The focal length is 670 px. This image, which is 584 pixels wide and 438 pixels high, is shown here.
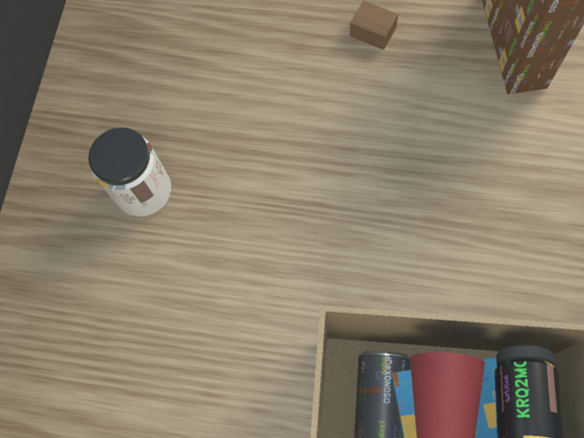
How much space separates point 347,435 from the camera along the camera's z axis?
835mm

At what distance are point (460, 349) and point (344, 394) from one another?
0.529 feet

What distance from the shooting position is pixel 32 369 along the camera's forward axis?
892 mm

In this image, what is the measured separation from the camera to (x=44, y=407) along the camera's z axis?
87.3 centimetres

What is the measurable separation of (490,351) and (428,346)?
7.9cm

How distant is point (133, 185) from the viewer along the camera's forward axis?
0.860 meters

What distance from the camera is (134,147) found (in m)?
0.858

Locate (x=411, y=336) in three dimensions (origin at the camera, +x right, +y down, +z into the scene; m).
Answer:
(0.147, 0.145, 0.818)

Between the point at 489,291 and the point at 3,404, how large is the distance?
66.6 centimetres

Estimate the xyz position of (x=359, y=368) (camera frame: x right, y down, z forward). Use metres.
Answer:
(0.083, 0.185, 0.820)

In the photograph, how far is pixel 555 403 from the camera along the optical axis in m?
0.667

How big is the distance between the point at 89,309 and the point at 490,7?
733 millimetres

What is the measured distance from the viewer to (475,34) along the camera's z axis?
1.028 m

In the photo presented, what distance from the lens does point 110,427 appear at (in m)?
0.859

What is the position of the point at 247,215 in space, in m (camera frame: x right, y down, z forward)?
(-0.064, -0.006, 0.949)

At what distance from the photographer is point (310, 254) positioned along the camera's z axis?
923 mm
